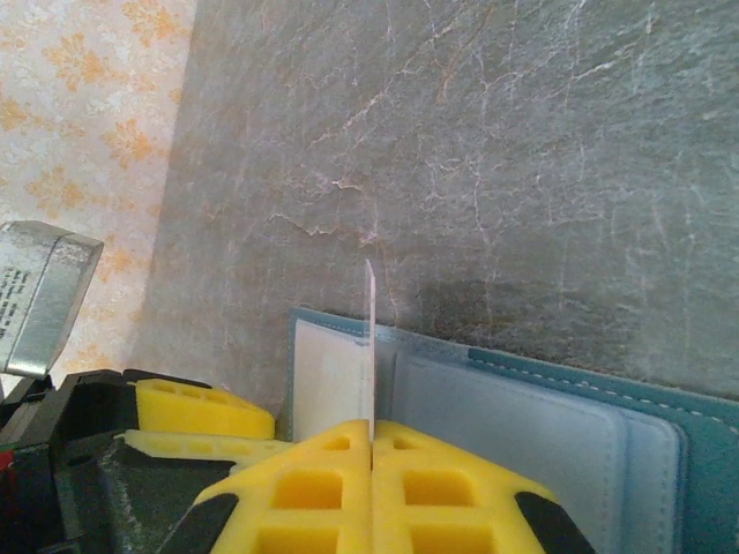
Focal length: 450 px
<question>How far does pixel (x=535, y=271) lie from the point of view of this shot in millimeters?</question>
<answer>approx. 108 mm</answer>
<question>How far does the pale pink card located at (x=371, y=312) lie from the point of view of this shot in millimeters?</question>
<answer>approx. 152 mm</answer>
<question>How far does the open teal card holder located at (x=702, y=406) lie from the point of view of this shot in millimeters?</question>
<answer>approx. 78 mm</answer>
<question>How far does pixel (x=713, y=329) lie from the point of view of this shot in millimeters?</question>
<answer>approx. 78 mm</answer>
